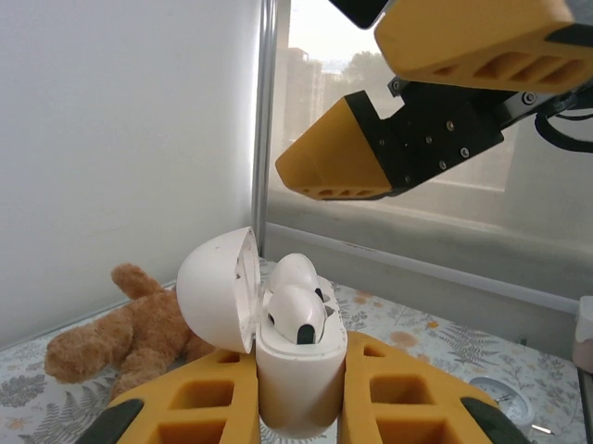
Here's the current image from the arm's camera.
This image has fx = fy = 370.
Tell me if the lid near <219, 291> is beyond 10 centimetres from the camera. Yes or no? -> No
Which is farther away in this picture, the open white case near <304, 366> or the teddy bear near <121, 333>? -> The teddy bear
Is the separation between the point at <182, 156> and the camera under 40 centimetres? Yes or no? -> No
